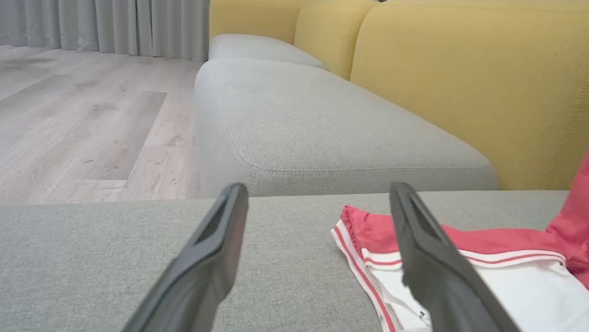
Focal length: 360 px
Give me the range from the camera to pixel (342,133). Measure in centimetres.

66.5

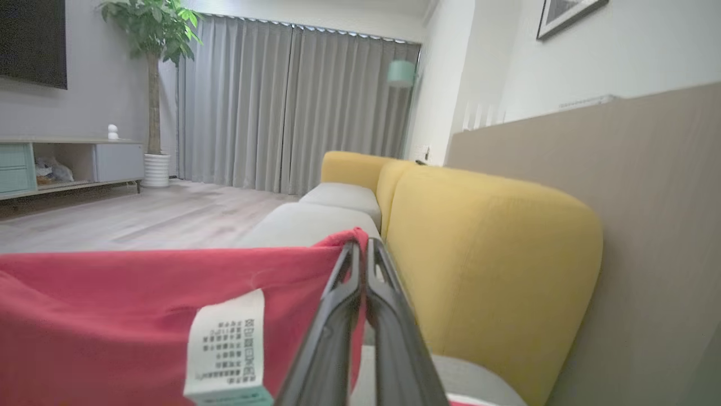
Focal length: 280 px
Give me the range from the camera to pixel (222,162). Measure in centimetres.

360.6

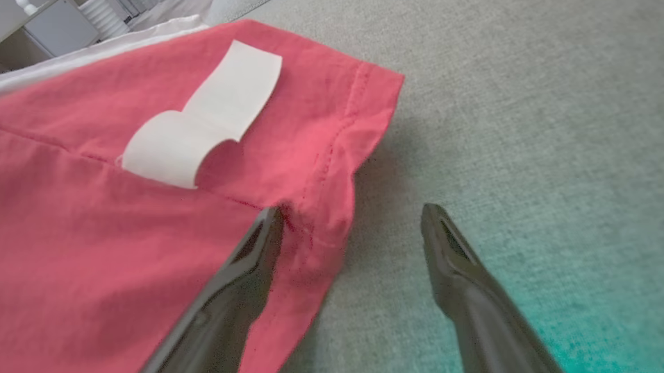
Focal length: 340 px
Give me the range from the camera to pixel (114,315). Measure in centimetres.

10.5

